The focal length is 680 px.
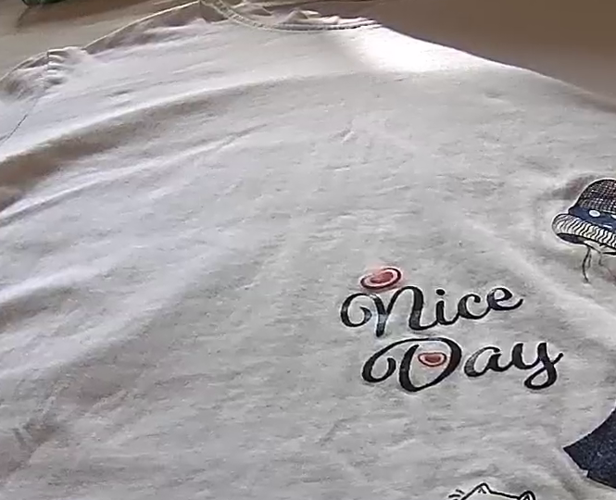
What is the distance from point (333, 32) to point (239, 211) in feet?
0.618

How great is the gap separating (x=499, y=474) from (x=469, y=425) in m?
0.020

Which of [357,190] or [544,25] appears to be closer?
[357,190]

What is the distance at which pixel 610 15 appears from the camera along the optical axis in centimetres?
42.1

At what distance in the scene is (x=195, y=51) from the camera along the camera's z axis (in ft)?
1.474

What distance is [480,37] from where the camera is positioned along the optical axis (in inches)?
15.97

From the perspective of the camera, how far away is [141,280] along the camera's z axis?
27.2 centimetres

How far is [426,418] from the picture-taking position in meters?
0.209

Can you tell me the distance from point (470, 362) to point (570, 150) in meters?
0.137

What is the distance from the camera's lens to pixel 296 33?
44.2cm

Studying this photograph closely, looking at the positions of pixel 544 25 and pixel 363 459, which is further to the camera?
pixel 544 25

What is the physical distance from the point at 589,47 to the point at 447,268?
22.1 cm

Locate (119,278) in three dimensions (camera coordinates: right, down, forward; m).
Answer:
(-0.076, 0.010, 0.274)

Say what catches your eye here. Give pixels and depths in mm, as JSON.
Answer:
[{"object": "white T-shirt", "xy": [218, 239], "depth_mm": 285}]

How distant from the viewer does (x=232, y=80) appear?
1.308ft

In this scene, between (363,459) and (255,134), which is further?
(255,134)

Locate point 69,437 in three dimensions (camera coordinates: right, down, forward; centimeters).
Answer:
(-8.1, 6.2, 21.7)

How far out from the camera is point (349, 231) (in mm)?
278
